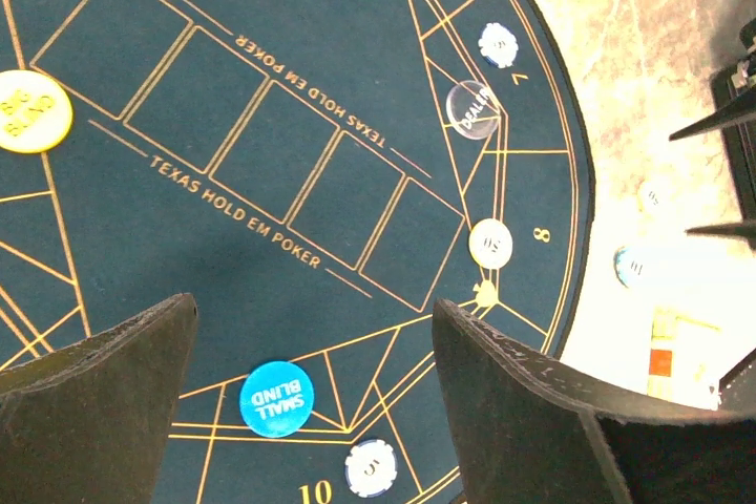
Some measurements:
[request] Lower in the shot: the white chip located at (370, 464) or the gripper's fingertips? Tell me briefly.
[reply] In the shot, the white chip located at (370, 464) appears lower than the gripper's fingertips.
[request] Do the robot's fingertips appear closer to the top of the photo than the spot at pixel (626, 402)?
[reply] Yes.
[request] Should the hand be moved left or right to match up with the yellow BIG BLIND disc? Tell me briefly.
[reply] Left, that's it.
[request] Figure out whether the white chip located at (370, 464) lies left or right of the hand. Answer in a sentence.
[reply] For the white chip located at (370, 464), it's right.
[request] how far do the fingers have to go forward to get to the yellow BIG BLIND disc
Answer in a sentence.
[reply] It's 0.158 m.
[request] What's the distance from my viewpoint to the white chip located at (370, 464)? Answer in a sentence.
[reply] It's roughly 0.323 m from the lens.
